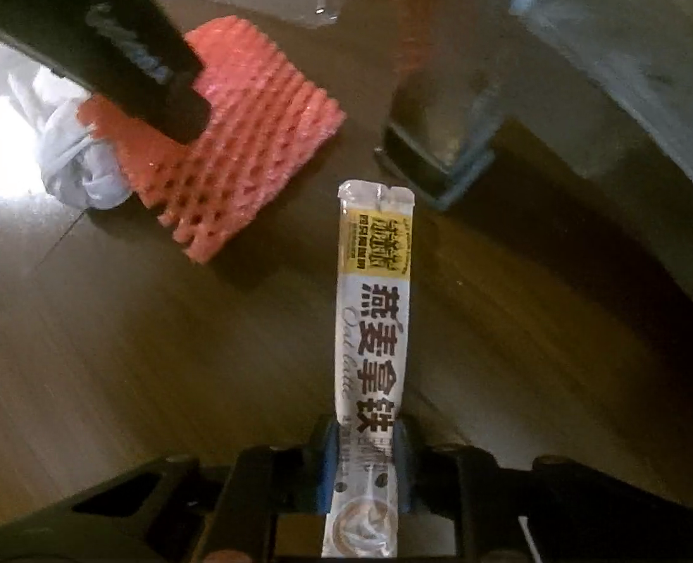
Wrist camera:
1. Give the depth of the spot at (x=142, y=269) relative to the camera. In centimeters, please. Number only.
17.2
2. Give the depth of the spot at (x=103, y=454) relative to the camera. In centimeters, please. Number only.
15.8
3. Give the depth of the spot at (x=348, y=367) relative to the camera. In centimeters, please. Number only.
14.0
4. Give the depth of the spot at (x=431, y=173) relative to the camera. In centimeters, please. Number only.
16.8
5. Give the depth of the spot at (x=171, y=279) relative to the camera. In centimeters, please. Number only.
17.1
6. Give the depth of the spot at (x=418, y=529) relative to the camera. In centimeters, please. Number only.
13.9
